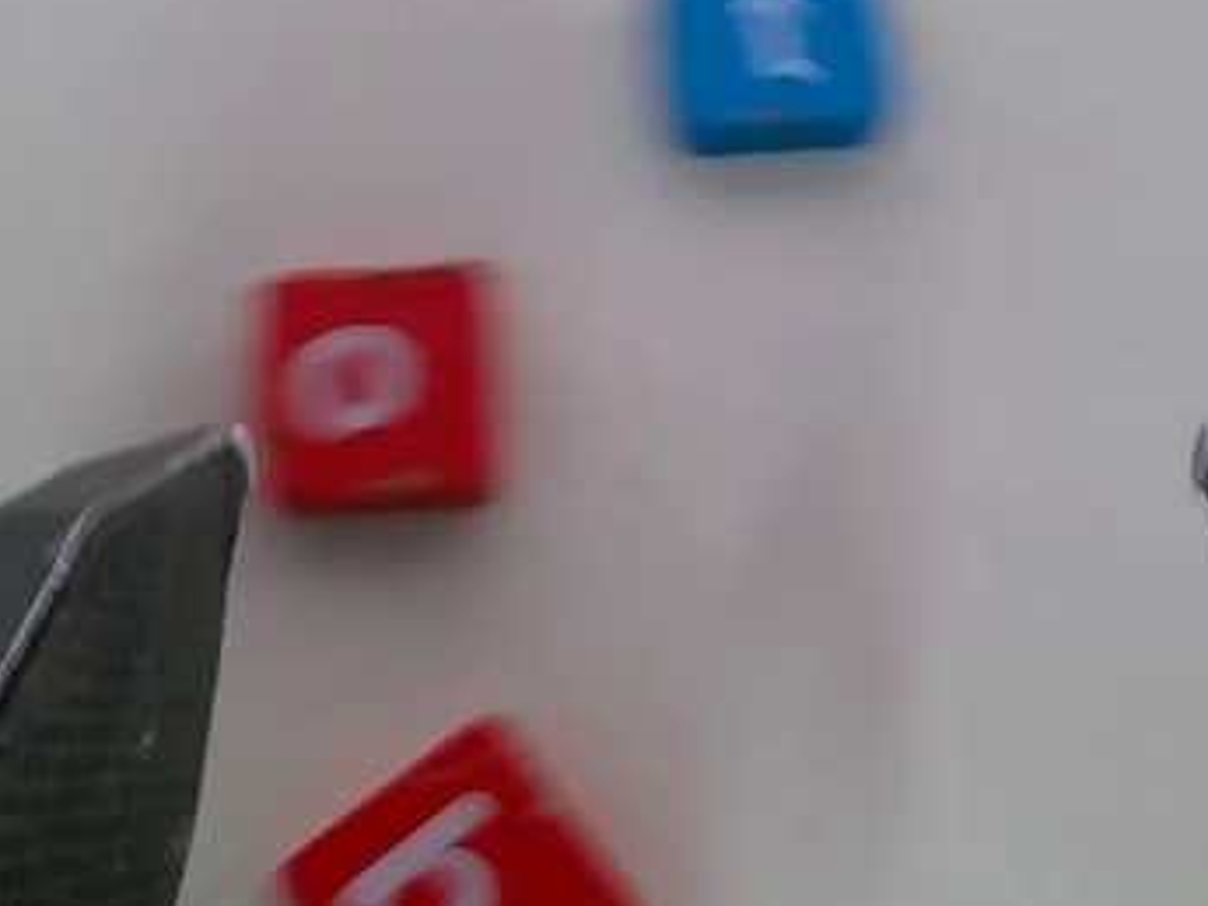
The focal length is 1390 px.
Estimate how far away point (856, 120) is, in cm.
19.2
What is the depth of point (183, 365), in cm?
18.2
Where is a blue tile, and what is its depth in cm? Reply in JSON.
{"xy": [779, 61], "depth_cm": 19.5}
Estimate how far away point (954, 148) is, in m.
0.193
